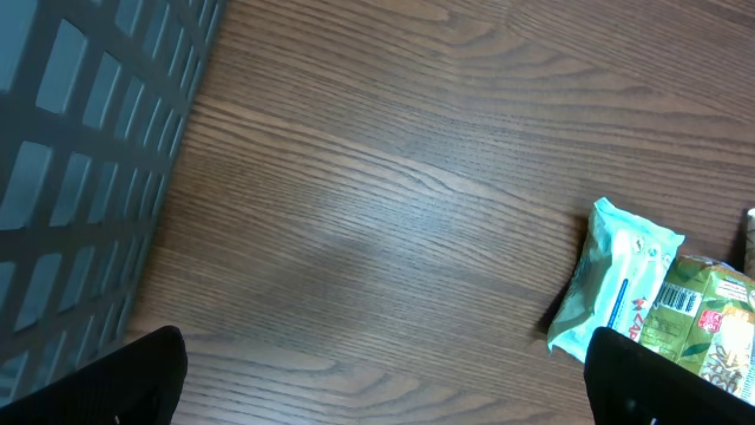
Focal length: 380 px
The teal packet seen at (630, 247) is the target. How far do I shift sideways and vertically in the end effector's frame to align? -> 18.9 cm right and 7.6 cm down
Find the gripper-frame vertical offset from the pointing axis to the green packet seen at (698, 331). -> 13.7 cm down
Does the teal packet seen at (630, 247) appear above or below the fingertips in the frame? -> Above
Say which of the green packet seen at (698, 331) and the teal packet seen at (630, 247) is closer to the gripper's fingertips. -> The teal packet
